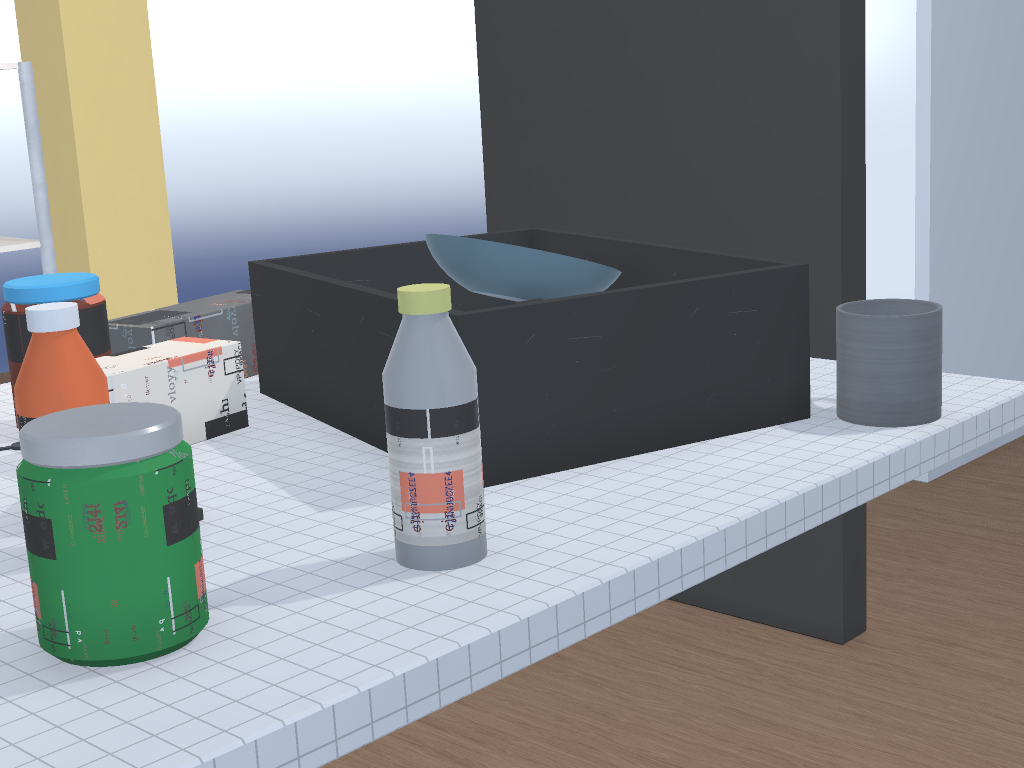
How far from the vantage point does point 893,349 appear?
107.6cm

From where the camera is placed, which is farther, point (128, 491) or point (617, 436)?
point (617, 436)

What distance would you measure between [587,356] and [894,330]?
236 millimetres

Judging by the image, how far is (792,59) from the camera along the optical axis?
2.502 m

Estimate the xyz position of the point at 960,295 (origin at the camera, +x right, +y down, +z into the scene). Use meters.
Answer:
(1.111, -0.219, 3.626)

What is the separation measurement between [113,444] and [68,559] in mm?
61

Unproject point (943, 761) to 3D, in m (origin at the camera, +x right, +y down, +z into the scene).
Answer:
(0.655, 0.573, 2.221)

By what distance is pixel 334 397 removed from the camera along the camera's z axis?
1.171 meters

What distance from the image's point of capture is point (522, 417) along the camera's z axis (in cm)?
99.8

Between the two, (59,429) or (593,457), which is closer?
(59,429)

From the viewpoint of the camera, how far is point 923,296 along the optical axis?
138.54 inches

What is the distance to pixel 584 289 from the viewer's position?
4.003 feet

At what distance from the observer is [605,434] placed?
3.396ft

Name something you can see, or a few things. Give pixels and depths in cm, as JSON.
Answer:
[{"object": "mug", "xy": [889, 362], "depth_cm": 107.9}, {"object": "jar", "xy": [112, 533], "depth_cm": 70.4}]

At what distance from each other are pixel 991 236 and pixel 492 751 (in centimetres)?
209.4

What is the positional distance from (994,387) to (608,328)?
372 millimetres

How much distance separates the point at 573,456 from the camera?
1.024 meters
